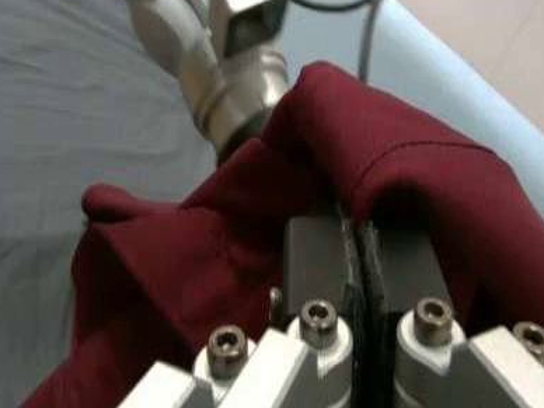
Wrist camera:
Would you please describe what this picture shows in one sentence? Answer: A gripper with dark fingers holds a bunched piece of dark red cloth above a grey fabric surface, with another metallic robot arm visible behind it and a light blue strip at the upper right.
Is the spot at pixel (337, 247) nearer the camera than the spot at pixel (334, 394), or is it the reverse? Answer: The spot at pixel (334, 394)
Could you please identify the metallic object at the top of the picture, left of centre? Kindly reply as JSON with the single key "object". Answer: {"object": "robot arm"}
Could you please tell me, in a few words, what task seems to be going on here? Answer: Handling or folding fabric
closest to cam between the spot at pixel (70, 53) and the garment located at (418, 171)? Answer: The garment located at (418, 171)
